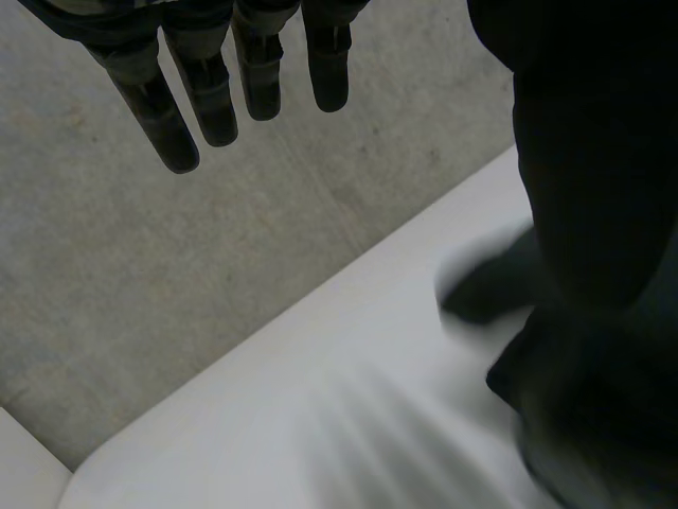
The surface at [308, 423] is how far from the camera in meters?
Roughly 0.392 m.
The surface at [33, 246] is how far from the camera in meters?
I'd estimate 0.580 m.
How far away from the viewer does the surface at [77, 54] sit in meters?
Its depth is about 0.567 m.
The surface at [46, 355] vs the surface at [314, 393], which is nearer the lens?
The surface at [314, 393] is the nearer one.
